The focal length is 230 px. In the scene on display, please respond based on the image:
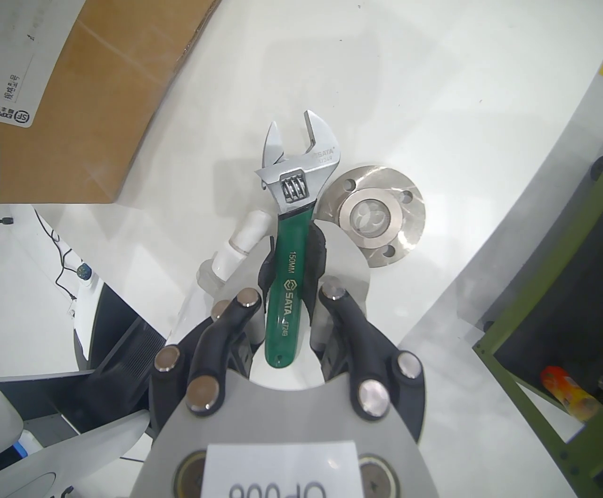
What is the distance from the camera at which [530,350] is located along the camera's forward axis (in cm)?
51.5

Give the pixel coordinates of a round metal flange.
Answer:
(374, 215)

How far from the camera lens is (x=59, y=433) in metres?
0.49

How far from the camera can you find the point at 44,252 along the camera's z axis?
49.54 inches

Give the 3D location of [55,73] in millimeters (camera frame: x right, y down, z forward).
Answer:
(-155, -112, 132)

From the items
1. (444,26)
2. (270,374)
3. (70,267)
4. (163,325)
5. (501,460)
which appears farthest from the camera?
(70,267)

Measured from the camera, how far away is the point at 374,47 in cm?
11.7

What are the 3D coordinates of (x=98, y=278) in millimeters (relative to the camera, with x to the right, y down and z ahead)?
(-533, 98, 606)

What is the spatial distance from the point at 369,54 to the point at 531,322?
744mm

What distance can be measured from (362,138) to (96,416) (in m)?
0.87

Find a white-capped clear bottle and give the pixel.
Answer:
[235,245]

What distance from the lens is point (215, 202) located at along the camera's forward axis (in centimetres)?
16.2

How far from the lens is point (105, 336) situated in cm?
64.5

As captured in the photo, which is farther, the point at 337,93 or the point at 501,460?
the point at 501,460

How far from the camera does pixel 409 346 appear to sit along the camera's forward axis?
0.72m

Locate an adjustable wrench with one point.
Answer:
(295,198)

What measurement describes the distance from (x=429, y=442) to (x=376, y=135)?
1071mm

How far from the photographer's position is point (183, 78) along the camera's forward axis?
0.515 ft

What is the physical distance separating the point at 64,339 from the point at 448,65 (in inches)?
77.83
